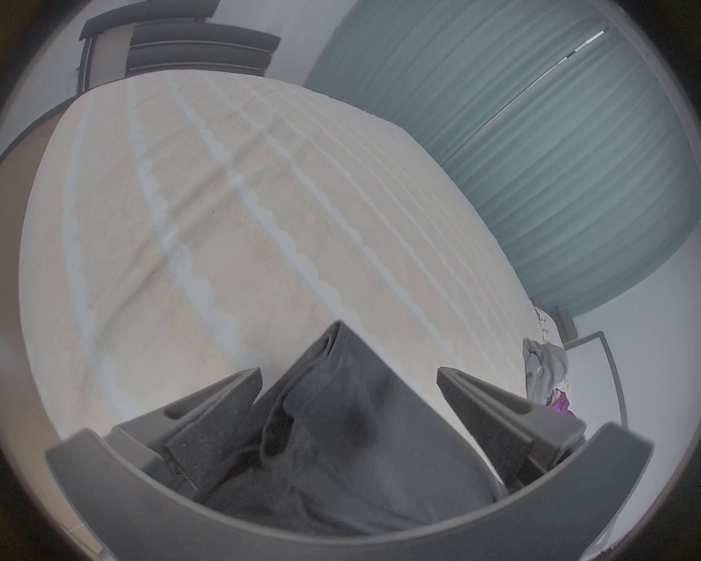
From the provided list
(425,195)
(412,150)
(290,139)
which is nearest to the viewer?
(290,139)

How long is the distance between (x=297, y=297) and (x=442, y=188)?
2.309 feet

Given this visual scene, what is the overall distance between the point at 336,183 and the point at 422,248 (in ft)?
0.515

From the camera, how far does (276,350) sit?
0.112m

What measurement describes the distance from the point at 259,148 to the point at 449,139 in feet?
4.799

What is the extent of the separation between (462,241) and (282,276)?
1.497 feet

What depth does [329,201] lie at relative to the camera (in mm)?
204

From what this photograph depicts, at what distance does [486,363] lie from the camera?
25.2 cm

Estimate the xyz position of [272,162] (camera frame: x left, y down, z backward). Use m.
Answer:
(0.086, -0.132, -0.182)

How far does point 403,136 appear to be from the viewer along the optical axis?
80.3cm

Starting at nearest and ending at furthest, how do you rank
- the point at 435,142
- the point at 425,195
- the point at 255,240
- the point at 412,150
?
1. the point at 255,240
2. the point at 425,195
3. the point at 412,150
4. the point at 435,142

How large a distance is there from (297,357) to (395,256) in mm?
164

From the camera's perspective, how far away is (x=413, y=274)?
0.761ft

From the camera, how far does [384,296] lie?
18.6 cm

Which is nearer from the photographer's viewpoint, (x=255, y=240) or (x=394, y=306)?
(x=255, y=240)

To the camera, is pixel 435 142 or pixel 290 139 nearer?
pixel 290 139

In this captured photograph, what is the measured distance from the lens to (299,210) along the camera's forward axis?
0.571 feet

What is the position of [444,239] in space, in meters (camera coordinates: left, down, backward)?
(-0.191, -0.084, -0.355)

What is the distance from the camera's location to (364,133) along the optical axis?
0.424 metres

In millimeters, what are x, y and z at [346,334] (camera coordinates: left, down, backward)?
(3, 41, -143)

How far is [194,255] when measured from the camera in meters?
0.104

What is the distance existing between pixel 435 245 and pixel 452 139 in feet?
4.312

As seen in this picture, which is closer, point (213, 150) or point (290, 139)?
point (213, 150)
